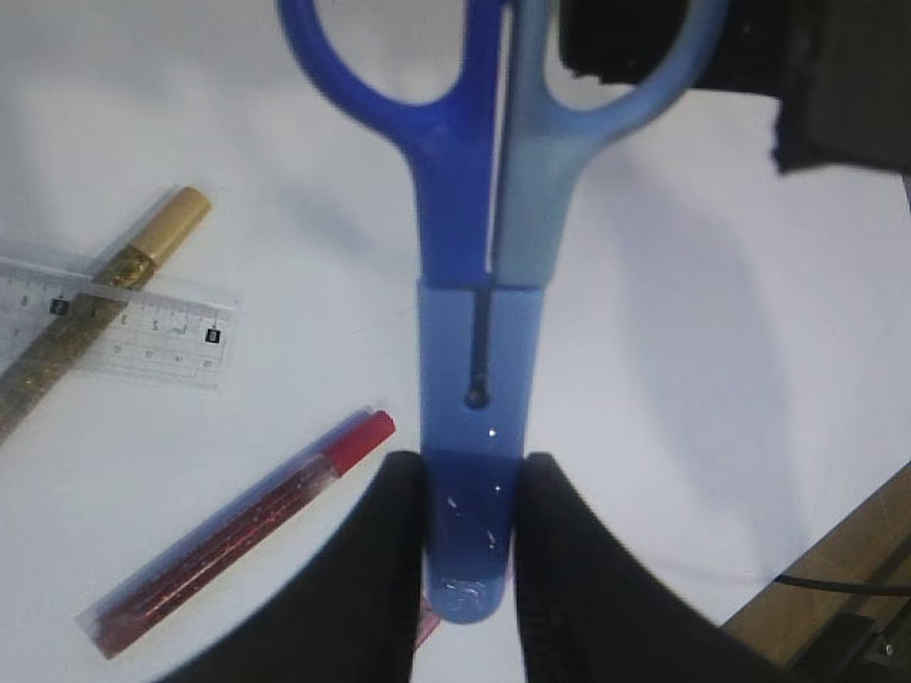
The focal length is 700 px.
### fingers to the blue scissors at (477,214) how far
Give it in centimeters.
5.4 cm

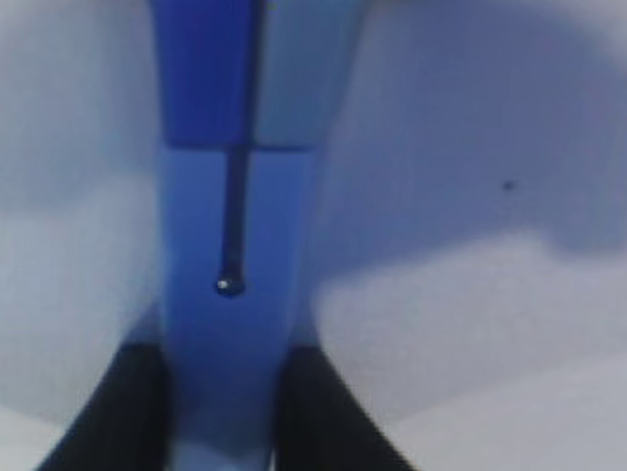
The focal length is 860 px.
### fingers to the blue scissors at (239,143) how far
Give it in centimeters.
4.5 cm

